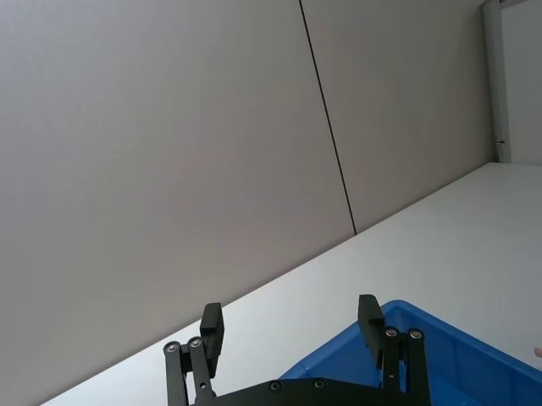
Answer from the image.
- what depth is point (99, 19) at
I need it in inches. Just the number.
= 16.6
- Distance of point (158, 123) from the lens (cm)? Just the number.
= 47.3
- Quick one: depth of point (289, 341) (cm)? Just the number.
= 43.7
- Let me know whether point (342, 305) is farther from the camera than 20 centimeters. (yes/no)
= yes
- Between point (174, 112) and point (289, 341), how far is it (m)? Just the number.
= 0.354
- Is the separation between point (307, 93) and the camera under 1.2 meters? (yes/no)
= yes
